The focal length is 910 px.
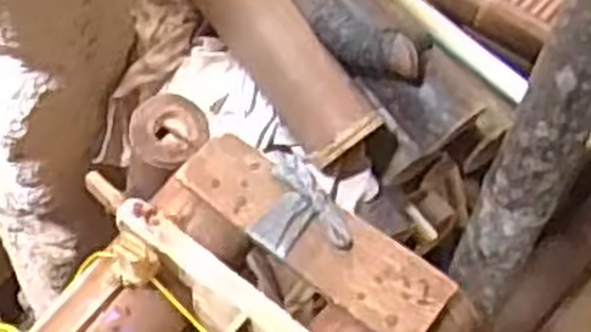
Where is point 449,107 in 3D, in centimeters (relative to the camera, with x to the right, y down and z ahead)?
(13.6, -5.3, 82.5)

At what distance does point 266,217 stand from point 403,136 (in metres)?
0.305

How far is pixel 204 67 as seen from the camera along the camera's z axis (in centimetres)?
83.8

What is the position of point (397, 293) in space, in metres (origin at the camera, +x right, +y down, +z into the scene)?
(0.059, 0.075, 0.559)

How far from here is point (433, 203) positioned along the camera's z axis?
124.3 centimetres

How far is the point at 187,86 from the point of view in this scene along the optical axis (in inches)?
32.46

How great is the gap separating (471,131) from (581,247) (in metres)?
0.875

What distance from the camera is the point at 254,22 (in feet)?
2.693

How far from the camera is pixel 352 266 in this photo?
0.569m

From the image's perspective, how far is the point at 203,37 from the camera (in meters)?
0.847

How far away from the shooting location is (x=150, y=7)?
2.872ft

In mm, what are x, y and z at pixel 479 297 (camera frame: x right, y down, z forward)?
(188, 134, 975)

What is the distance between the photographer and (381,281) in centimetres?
56.4

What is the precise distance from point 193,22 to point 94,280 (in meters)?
0.372

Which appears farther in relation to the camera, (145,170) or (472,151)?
(472,151)

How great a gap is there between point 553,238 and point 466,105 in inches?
35.33

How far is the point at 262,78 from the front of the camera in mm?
837

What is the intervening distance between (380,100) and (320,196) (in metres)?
0.276

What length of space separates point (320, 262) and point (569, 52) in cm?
32.0
